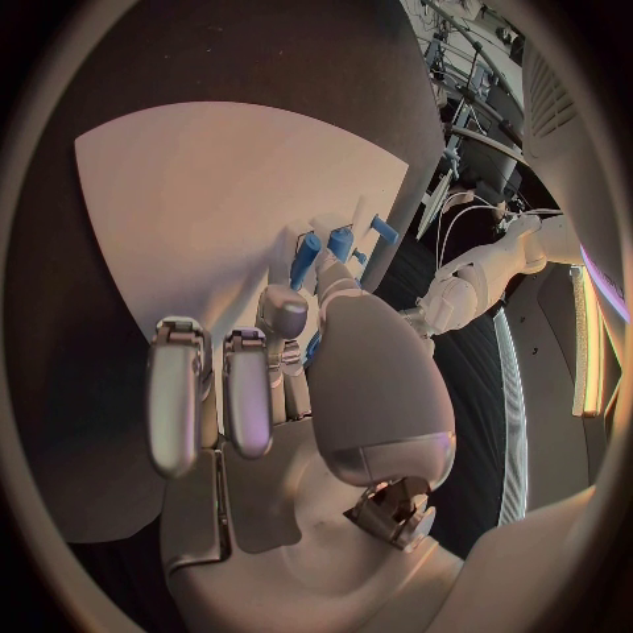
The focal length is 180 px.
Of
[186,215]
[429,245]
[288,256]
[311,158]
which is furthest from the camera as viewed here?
[429,245]

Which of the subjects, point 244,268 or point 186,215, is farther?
point 244,268

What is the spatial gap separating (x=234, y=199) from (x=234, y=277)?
0.04 meters

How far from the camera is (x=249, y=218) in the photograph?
0.10m

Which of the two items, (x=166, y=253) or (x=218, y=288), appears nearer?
(x=166, y=253)

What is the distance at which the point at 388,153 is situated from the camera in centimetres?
18.1

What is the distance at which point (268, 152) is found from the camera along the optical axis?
0.273 ft

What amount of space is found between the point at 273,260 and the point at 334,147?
0.09 metres

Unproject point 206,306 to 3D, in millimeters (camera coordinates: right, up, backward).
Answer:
(-71, 5, -108)

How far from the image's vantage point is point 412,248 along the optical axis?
188.4 cm

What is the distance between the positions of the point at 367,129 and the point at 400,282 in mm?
1526

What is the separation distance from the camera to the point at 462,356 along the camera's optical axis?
1.25 metres

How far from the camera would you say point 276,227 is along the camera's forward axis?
12.1cm

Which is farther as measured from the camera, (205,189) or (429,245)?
(429,245)

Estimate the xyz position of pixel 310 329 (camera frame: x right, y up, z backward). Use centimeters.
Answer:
(-0.3, -1.9, -32.1)

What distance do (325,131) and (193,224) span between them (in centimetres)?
10.2

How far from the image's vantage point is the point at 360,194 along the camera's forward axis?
0.605ft

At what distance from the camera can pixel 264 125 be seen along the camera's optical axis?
72mm

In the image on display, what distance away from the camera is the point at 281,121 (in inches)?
3.02

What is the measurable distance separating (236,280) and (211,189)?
0.06m

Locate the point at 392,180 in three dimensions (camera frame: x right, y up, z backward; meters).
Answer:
(0.126, 0.171, -0.232)

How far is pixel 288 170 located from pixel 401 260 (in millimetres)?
1879

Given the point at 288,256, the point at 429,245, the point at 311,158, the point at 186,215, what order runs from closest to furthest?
the point at 186,215, the point at 311,158, the point at 288,256, the point at 429,245
